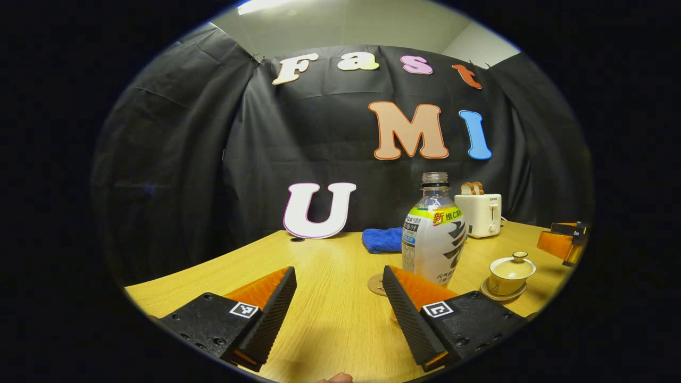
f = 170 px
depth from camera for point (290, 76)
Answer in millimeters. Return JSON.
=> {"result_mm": 720}
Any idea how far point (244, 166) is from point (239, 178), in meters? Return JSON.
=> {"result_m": 0.070}
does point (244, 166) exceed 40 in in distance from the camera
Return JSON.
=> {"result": false}
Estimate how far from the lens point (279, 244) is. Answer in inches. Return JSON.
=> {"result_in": 20.5}
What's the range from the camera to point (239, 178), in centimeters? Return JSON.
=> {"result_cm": 70.5}
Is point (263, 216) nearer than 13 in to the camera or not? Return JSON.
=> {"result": false}
